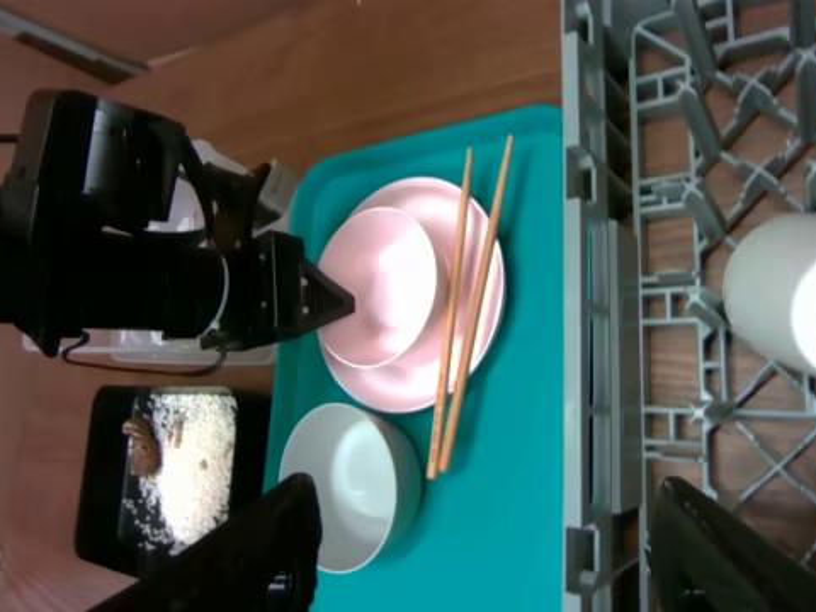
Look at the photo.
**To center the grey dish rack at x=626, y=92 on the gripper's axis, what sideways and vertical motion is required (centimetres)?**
9.4 cm right, 4.7 cm up.

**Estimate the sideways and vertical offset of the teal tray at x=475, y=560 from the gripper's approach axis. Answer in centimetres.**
0.7 cm left, 25.3 cm down.

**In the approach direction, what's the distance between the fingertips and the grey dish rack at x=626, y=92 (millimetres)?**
About 325 mm.

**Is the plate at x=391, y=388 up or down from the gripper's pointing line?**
Down.

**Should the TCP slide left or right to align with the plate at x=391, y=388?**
Left.

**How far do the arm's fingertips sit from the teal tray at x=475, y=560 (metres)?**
About 0.326 m.

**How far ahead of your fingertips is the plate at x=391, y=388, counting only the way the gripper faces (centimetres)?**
About 29.5 cm.

